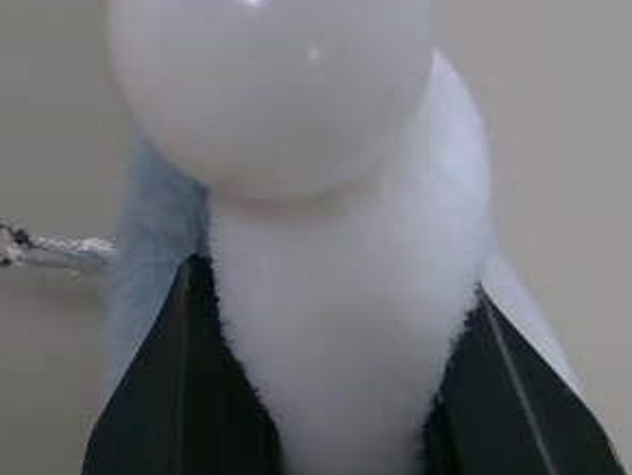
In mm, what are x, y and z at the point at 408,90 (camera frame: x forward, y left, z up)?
(61, -6, 10)

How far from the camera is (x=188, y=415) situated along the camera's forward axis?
0.062 m

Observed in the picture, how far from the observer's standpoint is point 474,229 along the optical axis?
0.229ft

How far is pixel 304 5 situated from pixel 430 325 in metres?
0.026

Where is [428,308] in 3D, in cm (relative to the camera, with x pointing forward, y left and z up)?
(6.6, -0.8, -0.5)

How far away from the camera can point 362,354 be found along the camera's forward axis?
0.065 metres

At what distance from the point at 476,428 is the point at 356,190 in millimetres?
19

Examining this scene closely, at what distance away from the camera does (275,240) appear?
0.064 metres

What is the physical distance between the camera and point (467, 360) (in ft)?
0.226

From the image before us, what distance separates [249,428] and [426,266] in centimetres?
1.8

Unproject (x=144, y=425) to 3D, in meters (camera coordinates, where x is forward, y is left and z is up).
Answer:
(0.063, 0.013, -0.014)

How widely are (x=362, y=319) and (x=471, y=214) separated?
0.013 metres

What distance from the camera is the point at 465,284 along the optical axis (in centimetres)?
6.9

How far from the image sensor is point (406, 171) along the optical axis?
0.213 ft

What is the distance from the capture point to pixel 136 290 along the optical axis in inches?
3.49

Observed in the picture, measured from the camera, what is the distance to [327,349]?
64 mm
